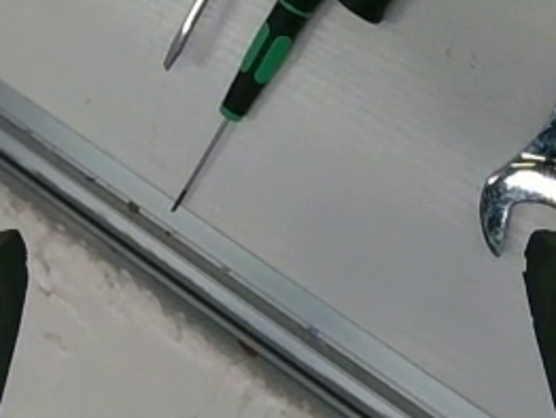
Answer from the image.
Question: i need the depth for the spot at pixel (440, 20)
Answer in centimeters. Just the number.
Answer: 27.4

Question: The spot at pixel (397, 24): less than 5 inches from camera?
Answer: No

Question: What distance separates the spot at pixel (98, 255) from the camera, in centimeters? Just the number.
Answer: 35.6

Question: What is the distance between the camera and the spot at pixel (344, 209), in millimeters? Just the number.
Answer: 307

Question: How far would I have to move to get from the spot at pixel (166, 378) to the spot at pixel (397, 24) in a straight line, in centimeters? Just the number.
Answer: 17.4

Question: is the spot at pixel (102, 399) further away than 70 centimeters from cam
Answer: No

